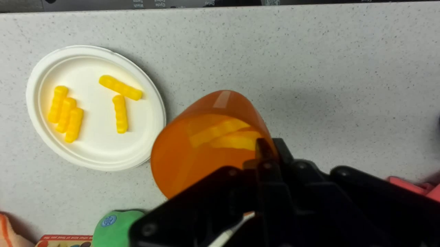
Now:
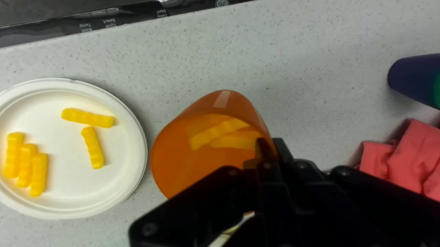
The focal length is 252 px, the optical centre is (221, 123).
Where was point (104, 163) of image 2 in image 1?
[127, 130]
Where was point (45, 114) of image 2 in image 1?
[87, 76]
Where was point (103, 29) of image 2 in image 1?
[148, 10]
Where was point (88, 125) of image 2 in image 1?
[119, 94]
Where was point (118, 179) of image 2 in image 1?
[136, 146]
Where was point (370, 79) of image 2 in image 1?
[418, 113]
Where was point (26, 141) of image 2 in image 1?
[69, 95]
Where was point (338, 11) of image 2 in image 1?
[397, 32]
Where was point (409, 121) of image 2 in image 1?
out of view
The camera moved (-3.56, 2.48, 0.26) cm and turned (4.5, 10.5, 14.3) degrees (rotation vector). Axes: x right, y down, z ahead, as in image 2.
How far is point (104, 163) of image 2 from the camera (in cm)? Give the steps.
Same point in image 1: (127, 130)
Lens distortion: small
Corrected for the turn = (127, 130) rotated by (-4.5, -10.5, -14.3) degrees = (77, 183)
Shift in x = 77 - 104 = -27 px
Pixels from centre = 77 - 221 = -144 px
Depth = (focal length * move right - pixels from centre * move ahead) / shift = (252 * (-3.56) - (-144) * 0.26) / (-27) = (-897.12 - (-37.44)) / (-27) = -859.68 / (-27) = 31.8 cm
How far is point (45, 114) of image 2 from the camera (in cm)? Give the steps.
Same point in image 1: (87, 76)
Lens distortion: small
Corrected for the turn = (87, 76) rotated by (-4.5, -10.5, -14.3) degrees = (16, 136)
Shift in x = 16 - 45 = -29 px
Pixels from centre = 16 - 221 = -205 px
Depth = (focal length * move right - pixels from centre * move ahead) / shift = (252 * (-3.56) - (-205) * 0.26) / (-29) = (-897.12 - (-53.3)) / (-29) = -843.82 / (-29) = 29.1 cm
